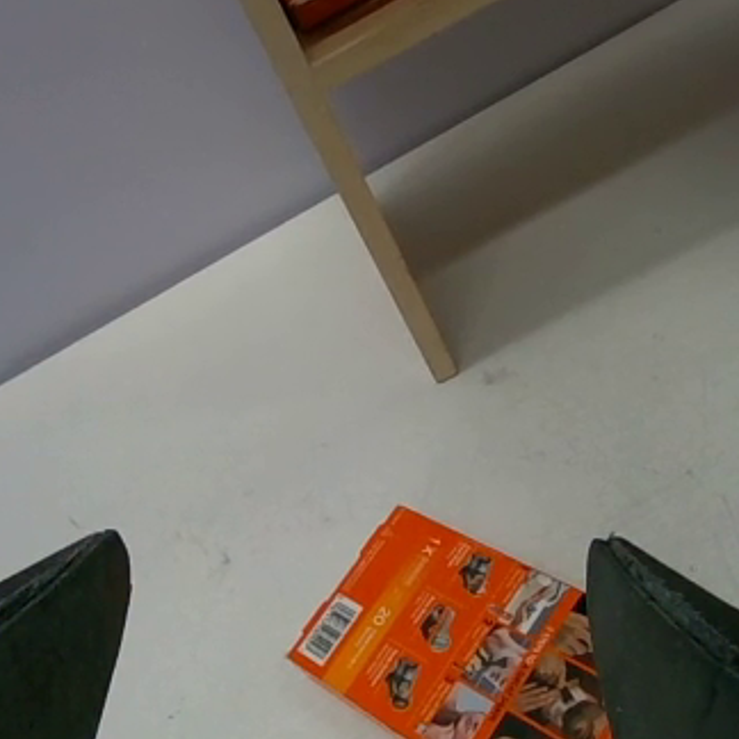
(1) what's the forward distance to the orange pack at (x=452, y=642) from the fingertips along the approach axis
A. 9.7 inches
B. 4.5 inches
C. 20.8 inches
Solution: B
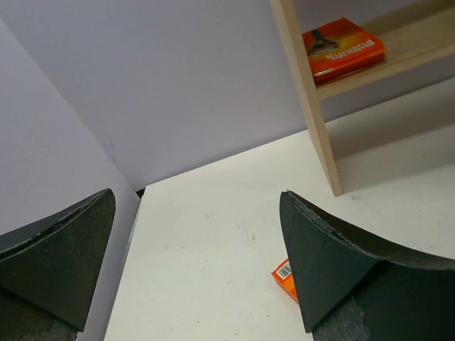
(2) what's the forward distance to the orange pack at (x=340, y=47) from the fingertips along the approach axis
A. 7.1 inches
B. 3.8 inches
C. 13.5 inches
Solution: C
